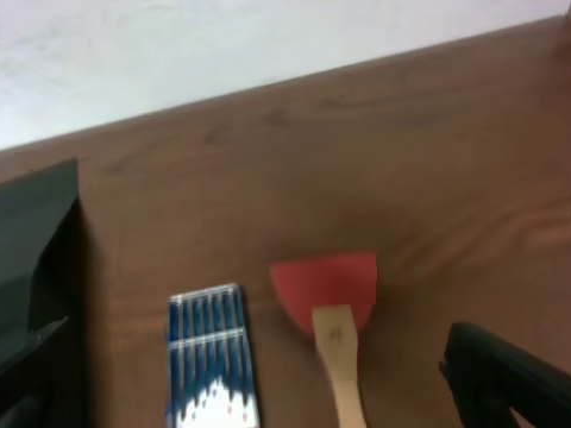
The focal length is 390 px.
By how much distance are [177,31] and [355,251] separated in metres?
0.350

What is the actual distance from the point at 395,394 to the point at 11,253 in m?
0.362

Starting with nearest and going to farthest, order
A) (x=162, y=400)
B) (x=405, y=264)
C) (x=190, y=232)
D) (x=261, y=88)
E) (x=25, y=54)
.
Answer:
(x=162, y=400)
(x=405, y=264)
(x=190, y=232)
(x=25, y=54)
(x=261, y=88)

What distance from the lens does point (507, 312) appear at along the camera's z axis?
13.15 inches

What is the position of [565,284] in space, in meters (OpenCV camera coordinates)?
(0.238, 0.060, 0.344)

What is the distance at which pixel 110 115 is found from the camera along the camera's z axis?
0.544 meters

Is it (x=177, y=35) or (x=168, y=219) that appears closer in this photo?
(x=168, y=219)

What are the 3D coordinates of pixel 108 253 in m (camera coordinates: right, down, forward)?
(-0.194, 0.044, 0.411)

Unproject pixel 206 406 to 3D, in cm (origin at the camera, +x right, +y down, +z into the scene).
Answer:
(-6.4, 15.5, 30.6)

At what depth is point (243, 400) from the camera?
1.006 ft

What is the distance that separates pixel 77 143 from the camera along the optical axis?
1.760ft

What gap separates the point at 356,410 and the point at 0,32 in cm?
54.7

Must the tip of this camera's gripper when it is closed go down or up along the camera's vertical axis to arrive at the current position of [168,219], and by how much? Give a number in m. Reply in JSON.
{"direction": "up", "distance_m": 0.028}

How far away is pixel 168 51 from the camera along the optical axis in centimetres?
49.5

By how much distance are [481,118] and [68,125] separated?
1.823 ft

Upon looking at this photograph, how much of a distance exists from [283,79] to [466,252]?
1.156 feet

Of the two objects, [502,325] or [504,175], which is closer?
[502,325]

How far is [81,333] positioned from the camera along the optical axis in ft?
1.166

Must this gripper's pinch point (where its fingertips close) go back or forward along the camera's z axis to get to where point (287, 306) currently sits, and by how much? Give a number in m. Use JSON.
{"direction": "forward", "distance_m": 0.247}

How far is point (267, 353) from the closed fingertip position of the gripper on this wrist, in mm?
250

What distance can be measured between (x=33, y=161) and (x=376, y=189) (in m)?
0.469

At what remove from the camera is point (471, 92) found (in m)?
0.513

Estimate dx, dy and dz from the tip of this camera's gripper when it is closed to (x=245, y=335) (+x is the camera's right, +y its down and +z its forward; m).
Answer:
(-0.028, 0.072, 0.241)

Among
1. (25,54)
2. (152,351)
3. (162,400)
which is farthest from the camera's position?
(25,54)

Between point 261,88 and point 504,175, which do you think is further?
point 261,88

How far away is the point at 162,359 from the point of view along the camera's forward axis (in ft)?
1.095

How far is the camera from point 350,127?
495 millimetres
